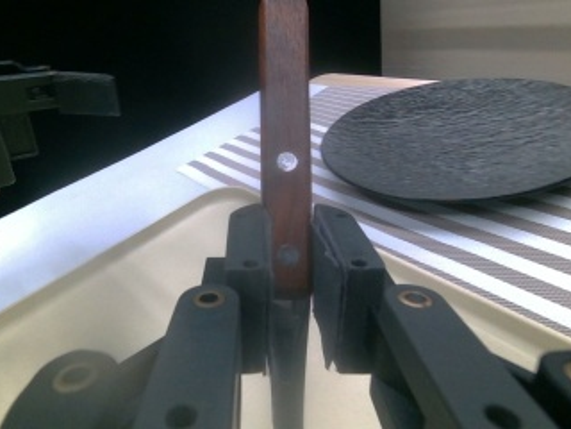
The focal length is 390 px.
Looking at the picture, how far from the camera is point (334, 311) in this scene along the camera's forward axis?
78 millimetres

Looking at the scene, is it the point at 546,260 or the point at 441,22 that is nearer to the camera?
the point at 546,260

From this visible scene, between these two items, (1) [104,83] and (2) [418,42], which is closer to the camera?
(1) [104,83]

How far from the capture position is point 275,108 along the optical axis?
9.5cm

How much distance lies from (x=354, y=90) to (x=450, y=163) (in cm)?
23.3

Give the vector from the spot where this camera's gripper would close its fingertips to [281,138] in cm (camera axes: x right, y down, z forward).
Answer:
(0.0, -2.4, -2.0)

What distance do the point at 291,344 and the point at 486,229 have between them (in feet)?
0.673

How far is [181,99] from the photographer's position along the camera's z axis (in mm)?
866

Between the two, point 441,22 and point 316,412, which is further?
point 441,22

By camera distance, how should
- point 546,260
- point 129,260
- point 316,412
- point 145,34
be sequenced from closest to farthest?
point 316,412 < point 546,260 < point 129,260 < point 145,34

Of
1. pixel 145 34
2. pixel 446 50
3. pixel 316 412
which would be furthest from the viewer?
pixel 446 50

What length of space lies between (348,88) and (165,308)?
0.382 meters

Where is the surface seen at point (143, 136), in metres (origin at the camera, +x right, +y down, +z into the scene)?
(-0.316, -0.173, 0.839)

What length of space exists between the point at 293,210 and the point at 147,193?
0.336 meters

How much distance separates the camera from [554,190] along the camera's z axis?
269mm

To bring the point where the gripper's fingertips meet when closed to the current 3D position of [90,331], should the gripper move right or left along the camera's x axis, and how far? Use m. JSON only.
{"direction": "left", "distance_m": 0.127}

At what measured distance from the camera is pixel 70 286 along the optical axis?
0.280 meters

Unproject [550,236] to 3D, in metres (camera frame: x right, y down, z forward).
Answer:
(0.152, 0.013, 0.236)

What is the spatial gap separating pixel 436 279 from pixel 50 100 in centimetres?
23.9

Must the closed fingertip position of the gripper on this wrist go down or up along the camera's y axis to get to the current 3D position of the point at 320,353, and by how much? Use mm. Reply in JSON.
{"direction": "down", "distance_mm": 64}

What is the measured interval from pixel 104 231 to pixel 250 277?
32.0cm

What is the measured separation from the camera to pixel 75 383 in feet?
0.175

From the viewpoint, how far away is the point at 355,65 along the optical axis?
126.7cm

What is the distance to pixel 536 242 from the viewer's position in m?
0.236

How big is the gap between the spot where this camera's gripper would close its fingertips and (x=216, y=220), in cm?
21.3

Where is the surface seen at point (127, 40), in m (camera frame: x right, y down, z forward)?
(-0.319, -0.352, 0.755)

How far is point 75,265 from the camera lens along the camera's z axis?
1.020 ft
